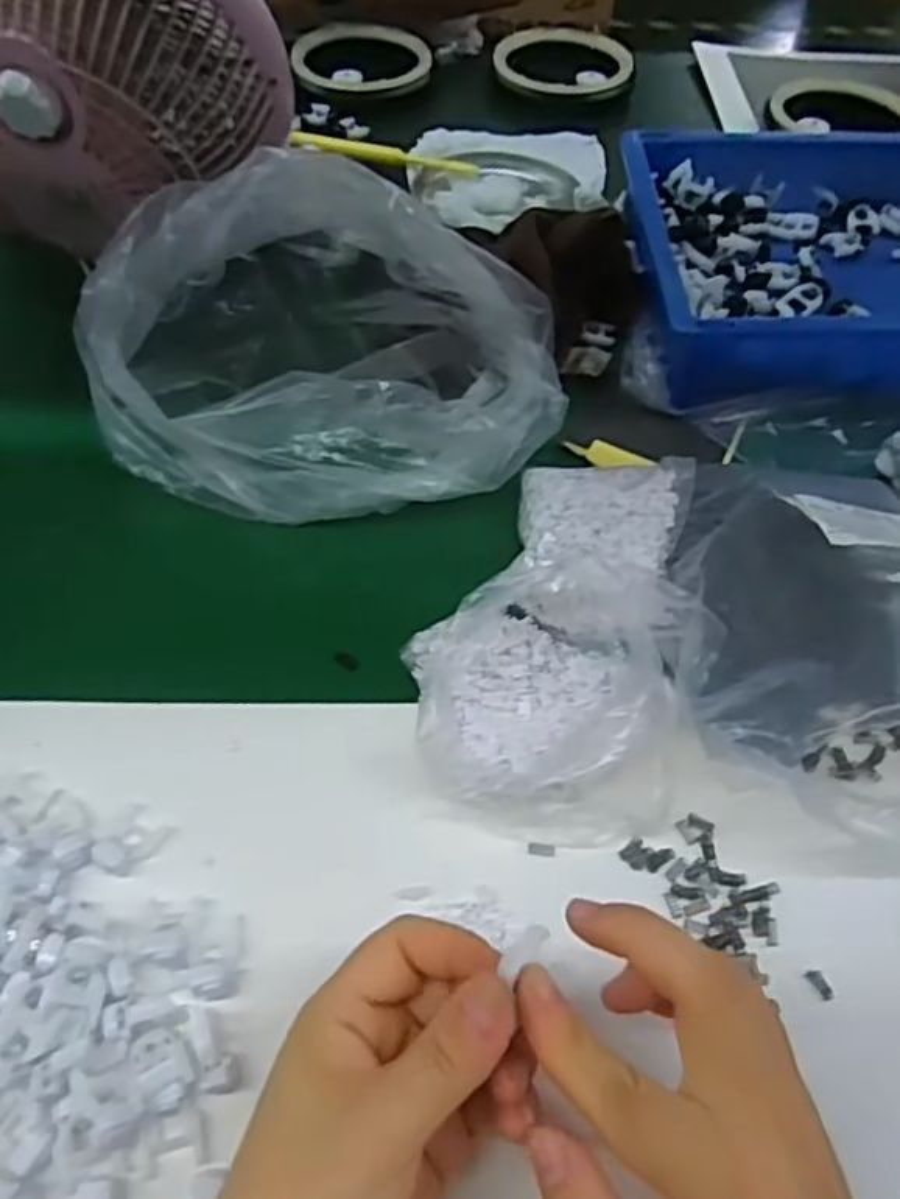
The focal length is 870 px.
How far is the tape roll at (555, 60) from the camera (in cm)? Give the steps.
Endpoints: (492, 57), (635, 69)
Actual size ≈ 13.2 cm
Apparent size = √((635 - 492)² + (69 - 57)²) = 144 px
Depth = focal length · actual size / apparent size = 870 · 13.2 / 144 = 79.8 cm
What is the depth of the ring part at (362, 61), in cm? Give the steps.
Endpoints: (290, 57), (433, 66)
Actual size ≈ 13.0 cm
Apparent size = √((433 - 290)² + (66 - 57)²) = 143 px
Depth = focal length · actual size / apparent size = 870 · 13.0 / 143 = 79.1 cm
